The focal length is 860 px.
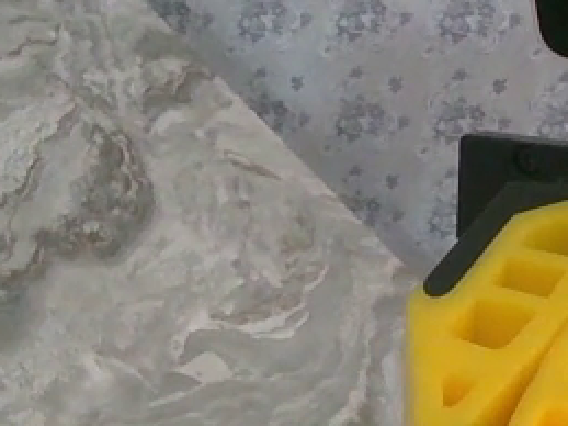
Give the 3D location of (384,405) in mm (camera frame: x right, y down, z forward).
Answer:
(69, 131, 591)

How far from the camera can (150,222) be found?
0.561 meters

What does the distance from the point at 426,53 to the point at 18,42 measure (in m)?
0.297

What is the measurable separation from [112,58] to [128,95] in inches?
1.33

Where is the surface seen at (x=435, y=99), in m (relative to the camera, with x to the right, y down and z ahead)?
(0.124, -0.093, 0.698)

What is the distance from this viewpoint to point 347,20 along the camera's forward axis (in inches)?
27.61

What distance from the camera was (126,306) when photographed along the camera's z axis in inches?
20.10

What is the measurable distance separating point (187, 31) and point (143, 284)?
0.308 metres

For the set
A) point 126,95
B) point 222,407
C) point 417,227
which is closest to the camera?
point 222,407

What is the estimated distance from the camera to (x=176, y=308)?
1.748 feet

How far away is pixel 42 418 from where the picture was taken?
0.441 meters

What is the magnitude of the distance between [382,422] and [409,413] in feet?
1.567

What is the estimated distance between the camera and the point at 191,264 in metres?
0.561

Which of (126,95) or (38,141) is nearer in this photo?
(38,141)

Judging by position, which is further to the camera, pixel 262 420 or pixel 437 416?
pixel 262 420

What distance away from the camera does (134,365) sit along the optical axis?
0.491 meters

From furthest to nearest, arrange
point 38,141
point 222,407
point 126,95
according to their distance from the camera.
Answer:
point 126,95
point 38,141
point 222,407

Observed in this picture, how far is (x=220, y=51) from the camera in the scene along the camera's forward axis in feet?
2.495

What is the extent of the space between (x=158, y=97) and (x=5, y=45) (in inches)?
4.23

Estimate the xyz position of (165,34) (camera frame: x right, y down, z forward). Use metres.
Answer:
(-0.088, -0.138, 0.689)

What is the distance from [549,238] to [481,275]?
0.017 meters

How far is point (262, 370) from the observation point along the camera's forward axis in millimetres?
543
